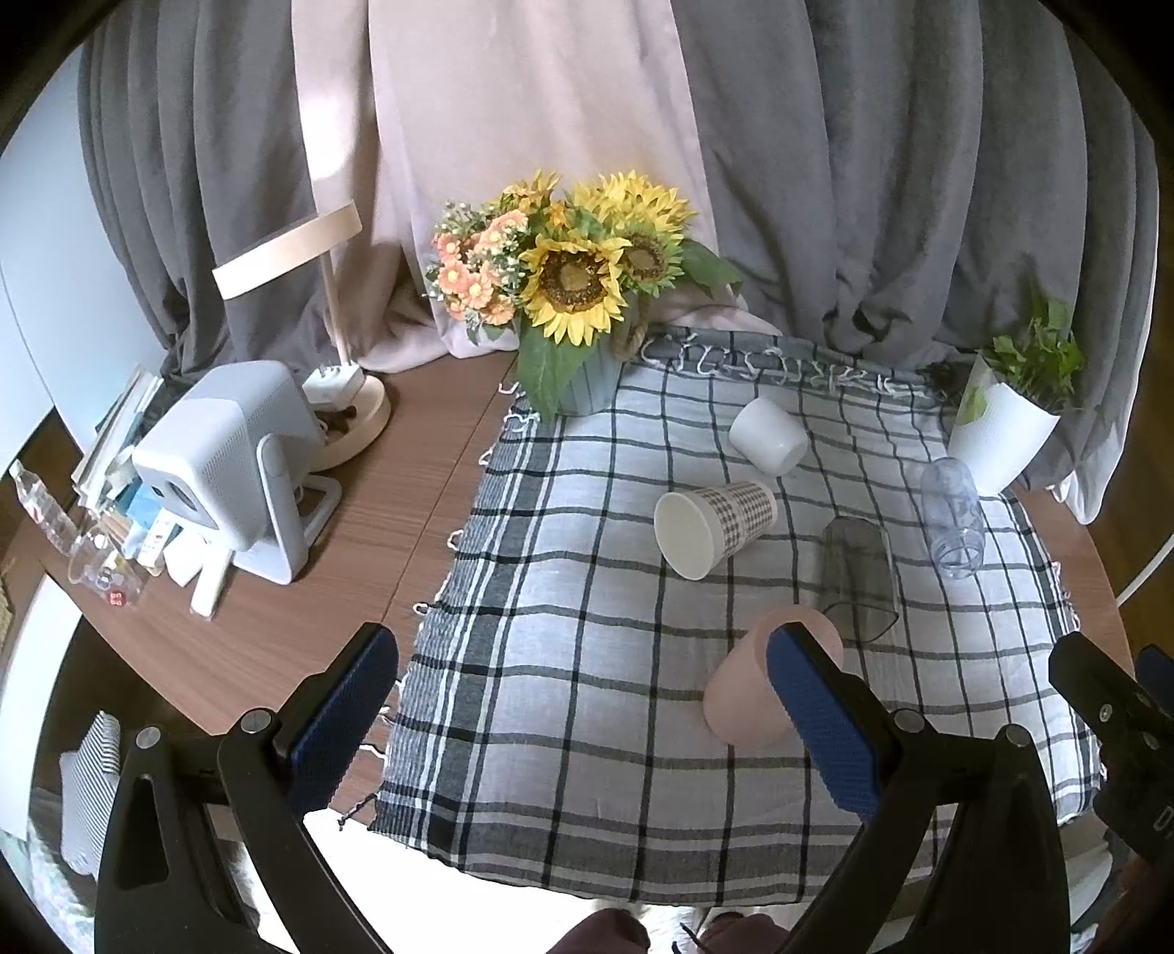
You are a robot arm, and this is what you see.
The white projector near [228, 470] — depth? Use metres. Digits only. 0.285
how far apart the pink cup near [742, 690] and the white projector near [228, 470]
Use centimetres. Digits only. 41.2
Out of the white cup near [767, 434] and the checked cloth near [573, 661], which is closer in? checked cloth
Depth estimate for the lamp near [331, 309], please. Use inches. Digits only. 20.5
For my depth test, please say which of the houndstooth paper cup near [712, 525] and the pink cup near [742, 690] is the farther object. houndstooth paper cup
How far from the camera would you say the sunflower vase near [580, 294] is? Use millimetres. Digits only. 344
